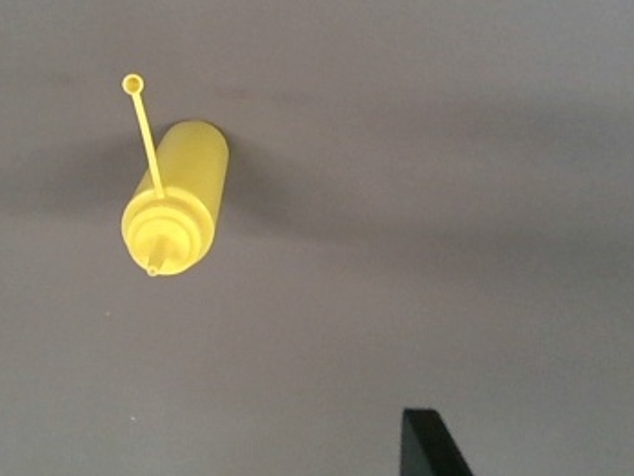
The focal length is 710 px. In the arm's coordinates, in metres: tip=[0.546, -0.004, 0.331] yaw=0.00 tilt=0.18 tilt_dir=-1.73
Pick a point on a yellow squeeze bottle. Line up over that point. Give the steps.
Yellow squeeze bottle: pixel (173, 211)
Spot straight below the gripper: (239, 115)
Gap right in the picture ~ -0.029 m
Gap up in the picture ~ -0.017 m
Picture right, in the arm's axes = (cos(yaw), sin(yaw)) = (cos(0.00), sin(0.00)) = (1.000, 0.000)
Picture up, in the arm's axes = (-sin(yaw), cos(yaw)) = (0.000, 1.000)
Move = gap right * picture right + gap up * picture up = -0.029 * (1.000, 0.000) + (-0.017) * (0.000, 1.000) = (-0.029, -0.017) m
Goal = tip + move = (0.546, -0.004) + (-0.029, -0.017) = (0.517, -0.021) m
Distance to move = sqrt((-0.029)**2 + (-0.017)**2) = 0.034 m
Lined up to begin with (within 0.02 m)? 0.034 >= 0.02, so no
